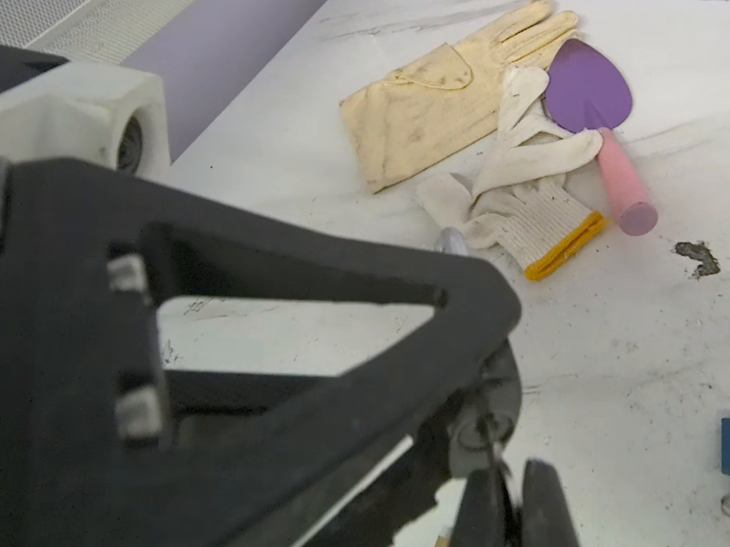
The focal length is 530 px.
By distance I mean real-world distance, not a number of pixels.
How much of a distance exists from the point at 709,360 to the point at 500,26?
1.202 feet

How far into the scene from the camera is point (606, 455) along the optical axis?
0.284 metres

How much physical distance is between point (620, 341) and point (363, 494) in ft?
0.812

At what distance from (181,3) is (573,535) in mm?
515

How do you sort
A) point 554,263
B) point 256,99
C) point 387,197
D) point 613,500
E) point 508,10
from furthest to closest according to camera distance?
point 256,99 > point 508,10 > point 387,197 > point 554,263 > point 613,500

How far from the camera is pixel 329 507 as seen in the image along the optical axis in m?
0.077

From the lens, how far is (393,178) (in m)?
0.464

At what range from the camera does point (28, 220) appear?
0.274 ft

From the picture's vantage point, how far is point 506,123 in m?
0.425

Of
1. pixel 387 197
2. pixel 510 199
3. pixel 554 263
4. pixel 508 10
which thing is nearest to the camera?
pixel 554 263

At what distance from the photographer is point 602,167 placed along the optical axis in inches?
13.87

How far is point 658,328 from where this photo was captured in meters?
0.300

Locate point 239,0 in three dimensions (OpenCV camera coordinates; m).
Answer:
(-0.145, -0.307, 0.659)

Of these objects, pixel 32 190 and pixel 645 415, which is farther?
pixel 645 415

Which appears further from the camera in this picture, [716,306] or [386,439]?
[716,306]

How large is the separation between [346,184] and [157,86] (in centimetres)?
33.9

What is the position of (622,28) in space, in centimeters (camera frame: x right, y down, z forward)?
(24.3, -22.0, 44.6)

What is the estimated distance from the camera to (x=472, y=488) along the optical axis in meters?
0.090

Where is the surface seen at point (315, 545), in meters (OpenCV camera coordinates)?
(-0.007, 0.045, 0.109)

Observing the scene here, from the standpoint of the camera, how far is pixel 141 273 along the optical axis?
0.083m

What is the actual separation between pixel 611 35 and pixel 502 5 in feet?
0.469

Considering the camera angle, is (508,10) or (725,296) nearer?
(725,296)

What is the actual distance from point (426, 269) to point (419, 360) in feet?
0.067
